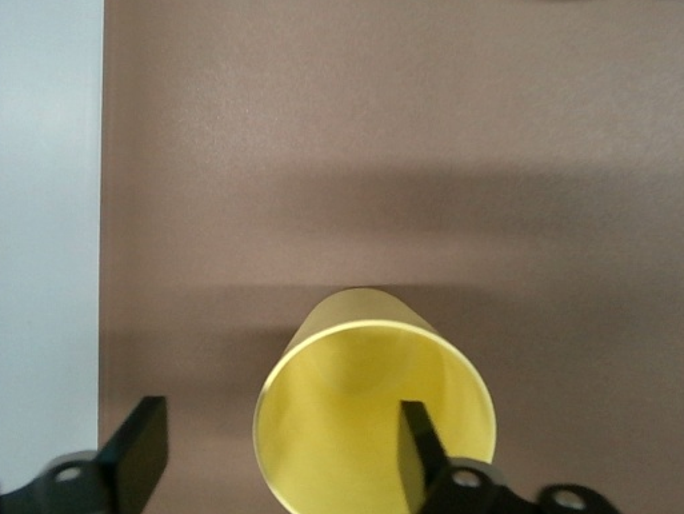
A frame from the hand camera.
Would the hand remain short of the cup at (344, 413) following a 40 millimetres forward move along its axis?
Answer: yes
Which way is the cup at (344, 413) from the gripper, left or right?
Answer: I'd say right.
